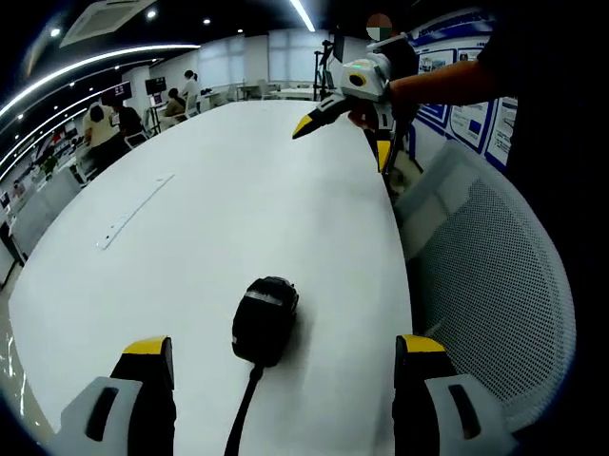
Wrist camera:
the spot at pixel 234,271 vs the spot at pixel 304,168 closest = spot at pixel 234,271
the spot at pixel 324,360 vs the spot at pixel 267,115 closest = spot at pixel 324,360
the spot at pixel 395,212 vs the spot at pixel 351,179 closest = spot at pixel 395,212
the spot at pixel 382,207 camera range (centimetres) = 38.9
